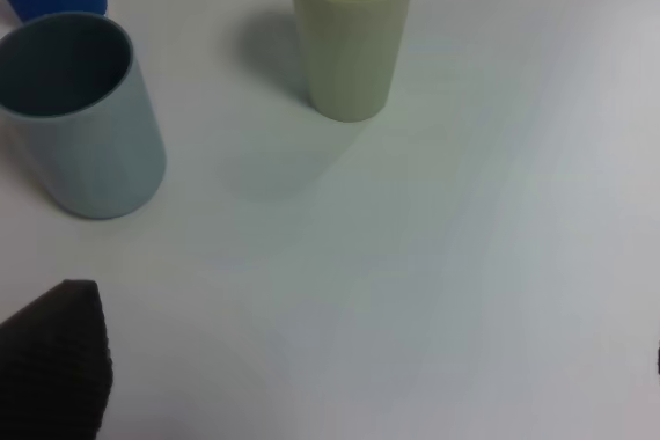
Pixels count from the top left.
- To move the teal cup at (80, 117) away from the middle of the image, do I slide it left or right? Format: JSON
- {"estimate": "left"}
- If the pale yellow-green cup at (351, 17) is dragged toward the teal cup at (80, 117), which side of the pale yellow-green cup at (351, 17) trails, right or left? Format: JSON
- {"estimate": "right"}
